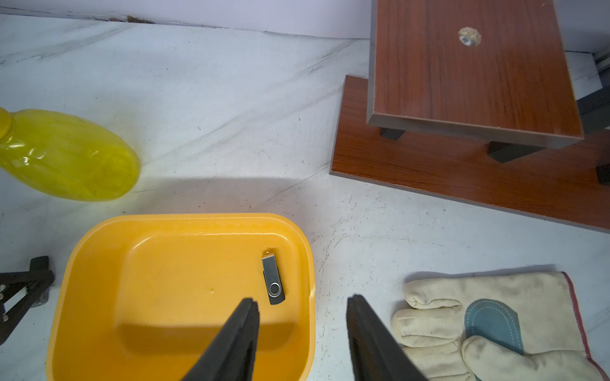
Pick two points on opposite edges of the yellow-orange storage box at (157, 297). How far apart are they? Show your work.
True size: about 24.6 cm
Edge pixels: (59, 297), (315, 297)
Size in pixels = 315 - 59 = 256 px
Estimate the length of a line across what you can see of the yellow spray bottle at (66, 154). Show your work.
True size: about 8.8 cm
Edge pixels: (57, 197), (75, 116)
Size in pixels = sqrt((75 - 57)^2 + (197 - 116)^2) = 83 px
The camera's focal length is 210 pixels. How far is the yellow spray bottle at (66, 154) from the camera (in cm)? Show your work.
Distance = focal length * true size / size in pixels = 210 * 8.8 / 83 = 22.3 cm
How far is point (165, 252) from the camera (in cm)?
27.6
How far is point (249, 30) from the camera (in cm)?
36.6
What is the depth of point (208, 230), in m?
0.276
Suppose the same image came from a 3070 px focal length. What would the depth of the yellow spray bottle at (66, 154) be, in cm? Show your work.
Distance = focal length * true size / size in pixels = 3070 * 8.8 / 83 = 325.5 cm
